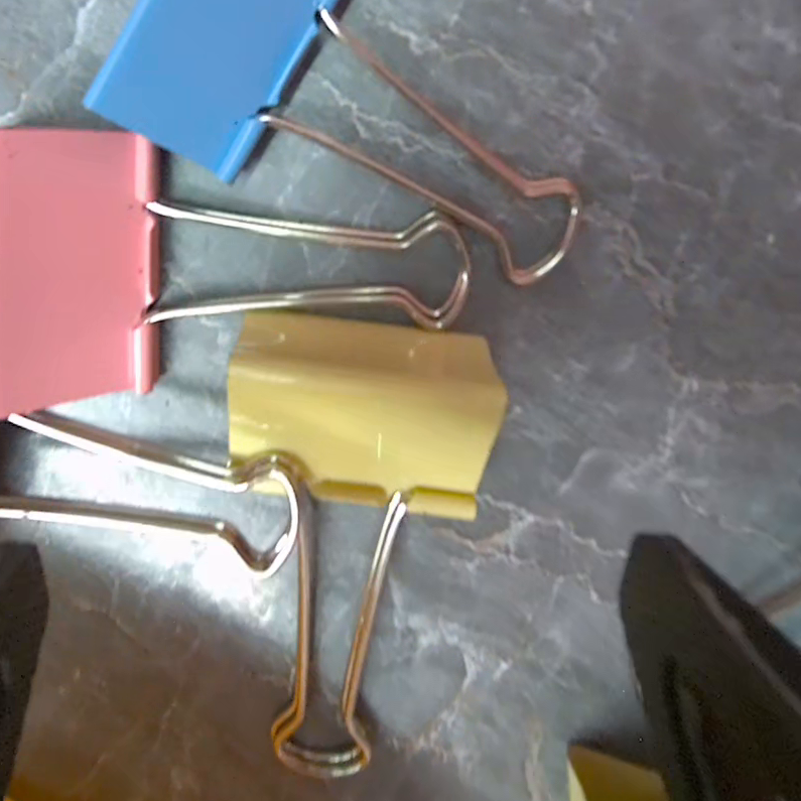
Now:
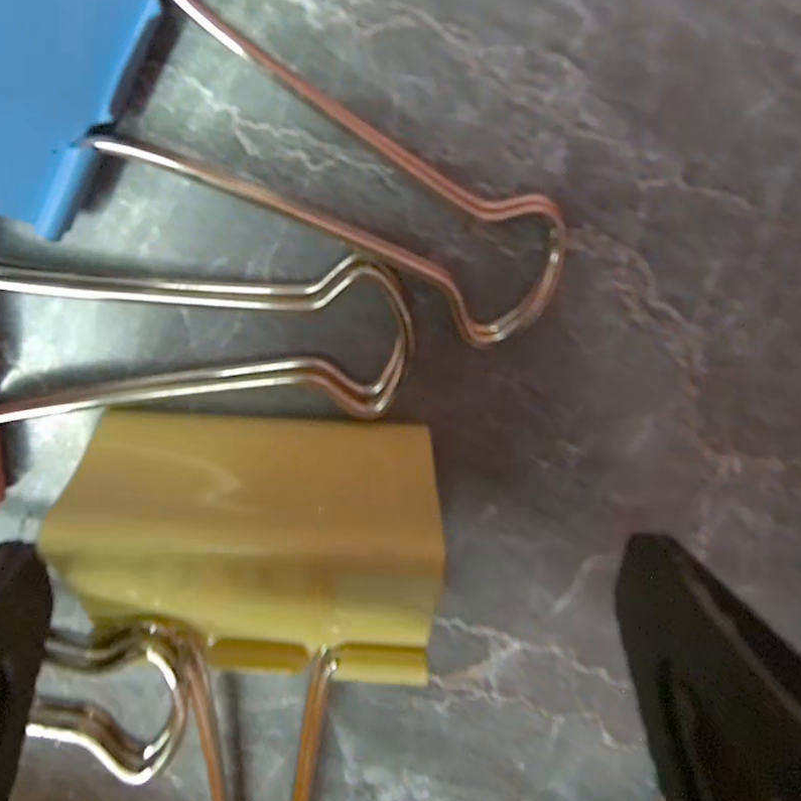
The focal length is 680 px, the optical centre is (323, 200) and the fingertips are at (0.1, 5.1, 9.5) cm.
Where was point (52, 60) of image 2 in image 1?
[247, 60]
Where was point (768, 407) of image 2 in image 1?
[717, 343]
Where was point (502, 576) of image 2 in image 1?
[523, 462]
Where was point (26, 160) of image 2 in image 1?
[221, 126]
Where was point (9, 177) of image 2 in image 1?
[209, 137]
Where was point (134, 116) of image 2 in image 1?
[285, 104]
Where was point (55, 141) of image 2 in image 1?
[239, 116]
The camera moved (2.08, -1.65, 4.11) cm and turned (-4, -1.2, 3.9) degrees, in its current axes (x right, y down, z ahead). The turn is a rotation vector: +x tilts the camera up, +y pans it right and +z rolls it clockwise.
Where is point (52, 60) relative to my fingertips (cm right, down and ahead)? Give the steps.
In image 1: (247, 60)
Lens distortion: small
Corrected for the turn = (247, 60) rotated by (4, 1.2, -3.9) degrees = (249, 15)
Parallax in x = 249 - 52 = 197 px
Pixels from centre = 249 - 323 = -74 px
Depth = (focal length × move right - pixels from centre × move ahead) / parallax = (680 × 2.08 - (-74) × 4.11) / 197 = (1414.4 - (-304.14)) / 197 = 1718.54 / 197 = 8.7 cm
Right of the camera = (x - centre x) × depth / focal length = (52 - 323) × 8.7 / 680 = -3.5 cm
Down from the camera = (y - centre y) × depth / focal length = (60 - 200) × 8.7 / 680 = -1.8 cm
From the fingertips = (right, down, depth) - fingertips = (-3.5, -1.8, 8.7) - (0.1, 5.1, 9.5) = (-3.6, -6.9, -0.8) cm
Would closing now pinch that exact spot? no
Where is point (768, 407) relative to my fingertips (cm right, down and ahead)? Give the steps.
In image 1: (717, 343)
Lens distortion: small
Corrected for the turn = (717, 343) rotated by (4, 1.2, -3.9) degrees = (739, 268)
Parallax in y = 268 - 407 = -139 px
Pixels from centre = 268 - 200 = 68 px
Depth = (focal length × move down - pixels from centre × move ahead) / parallax = (680 × (-1.65) - 68 × 4.11) / (-139) = (-1122 - 279.48) / (-139) = -1401.48 / (-139) = 10.1 cm
Right of the camera ≈ 6.6 cm
Down from the camera ≈ 2.9 cm
From the fingertips = (right, down, depth) - fingertips = (6.6, 2.9, 10.1) - (0.1, 5.1, 9.5) = (6.5, -2.2, 0.6) cm
Would closing now pinch that exact spot? no
